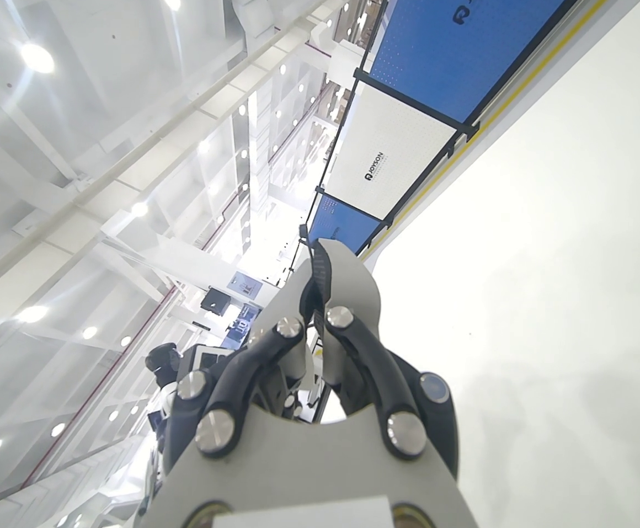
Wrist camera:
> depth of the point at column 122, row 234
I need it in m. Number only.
5.016
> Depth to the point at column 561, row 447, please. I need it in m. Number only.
0.141
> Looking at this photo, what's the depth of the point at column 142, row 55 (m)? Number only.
5.707
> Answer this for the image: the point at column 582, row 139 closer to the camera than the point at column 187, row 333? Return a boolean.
True
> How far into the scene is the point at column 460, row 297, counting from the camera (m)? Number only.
0.285
